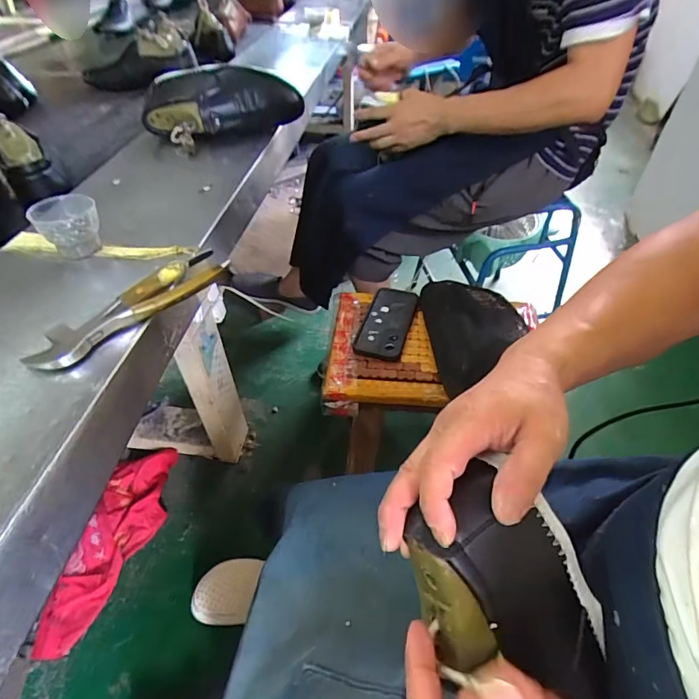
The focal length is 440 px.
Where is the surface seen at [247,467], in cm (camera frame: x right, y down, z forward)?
(-25.5, 29.6, 110.7)

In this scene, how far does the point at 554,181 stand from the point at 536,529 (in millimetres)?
923

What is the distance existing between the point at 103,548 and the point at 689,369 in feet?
3.518

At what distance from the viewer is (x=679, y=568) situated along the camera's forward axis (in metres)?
0.257

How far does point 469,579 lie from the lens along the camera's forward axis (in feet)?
0.826

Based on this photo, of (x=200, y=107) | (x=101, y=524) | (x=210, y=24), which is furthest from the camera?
(x=210, y=24)

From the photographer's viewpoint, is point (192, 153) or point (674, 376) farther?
point (192, 153)

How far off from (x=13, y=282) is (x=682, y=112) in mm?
2144

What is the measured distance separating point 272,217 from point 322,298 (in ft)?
2.442

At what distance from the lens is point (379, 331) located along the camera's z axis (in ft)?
2.401

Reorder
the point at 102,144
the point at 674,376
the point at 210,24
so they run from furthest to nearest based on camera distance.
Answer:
the point at 210,24 > the point at 102,144 > the point at 674,376

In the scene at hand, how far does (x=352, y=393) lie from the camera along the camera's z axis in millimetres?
667

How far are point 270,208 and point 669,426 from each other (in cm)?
163.4

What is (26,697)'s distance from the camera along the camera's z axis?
0.783 meters

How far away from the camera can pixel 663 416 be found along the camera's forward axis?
18.59 inches

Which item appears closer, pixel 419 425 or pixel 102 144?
pixel 102 144

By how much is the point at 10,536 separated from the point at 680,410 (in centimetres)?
59.3

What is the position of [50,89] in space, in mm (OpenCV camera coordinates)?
(-725, -631, 1071)

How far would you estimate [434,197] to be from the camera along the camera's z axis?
92.2 cm

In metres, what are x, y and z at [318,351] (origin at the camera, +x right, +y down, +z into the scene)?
(-0.099, 0.006, 1.419)

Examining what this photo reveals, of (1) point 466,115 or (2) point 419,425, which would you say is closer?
(1) point 466,115

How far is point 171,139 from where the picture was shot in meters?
0.696

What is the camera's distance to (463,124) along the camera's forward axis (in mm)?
867
